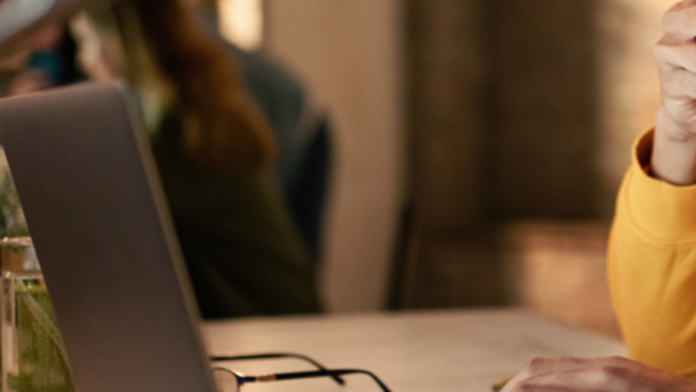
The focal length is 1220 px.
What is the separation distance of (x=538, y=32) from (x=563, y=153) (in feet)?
1.70

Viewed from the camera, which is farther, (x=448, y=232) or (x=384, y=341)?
(x=448, y=232)

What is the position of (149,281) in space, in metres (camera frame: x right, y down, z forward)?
(-0.10, 0.04, 0.66)

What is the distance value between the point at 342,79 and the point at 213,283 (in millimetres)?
2395

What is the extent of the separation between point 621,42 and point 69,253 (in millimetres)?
4051

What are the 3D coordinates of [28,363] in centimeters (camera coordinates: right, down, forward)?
(-26, 13, 105)

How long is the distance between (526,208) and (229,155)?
8.41 feet

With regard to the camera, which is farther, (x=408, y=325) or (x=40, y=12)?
(x=408, y=325)

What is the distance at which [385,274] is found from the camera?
5.12m

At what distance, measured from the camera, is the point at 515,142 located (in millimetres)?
5139

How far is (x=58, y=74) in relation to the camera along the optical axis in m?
3.17

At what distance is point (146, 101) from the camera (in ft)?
9.78

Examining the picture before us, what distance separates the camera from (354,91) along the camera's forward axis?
196 inches

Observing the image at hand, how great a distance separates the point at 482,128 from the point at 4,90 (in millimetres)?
2136

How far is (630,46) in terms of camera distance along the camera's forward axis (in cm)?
454

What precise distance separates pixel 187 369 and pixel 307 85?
162 inches

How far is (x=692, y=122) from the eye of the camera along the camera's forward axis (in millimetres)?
1064

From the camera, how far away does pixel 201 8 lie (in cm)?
461

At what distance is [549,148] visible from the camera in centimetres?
496

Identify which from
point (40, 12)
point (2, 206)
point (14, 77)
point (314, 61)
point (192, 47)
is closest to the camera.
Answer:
point (40, 12)

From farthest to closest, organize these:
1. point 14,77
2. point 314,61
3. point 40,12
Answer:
point 314,61
point 14,77
point 40,12

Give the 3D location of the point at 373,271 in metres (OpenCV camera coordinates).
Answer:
(0.11, 0.31, 5.07)

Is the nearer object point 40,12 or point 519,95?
point 40,12
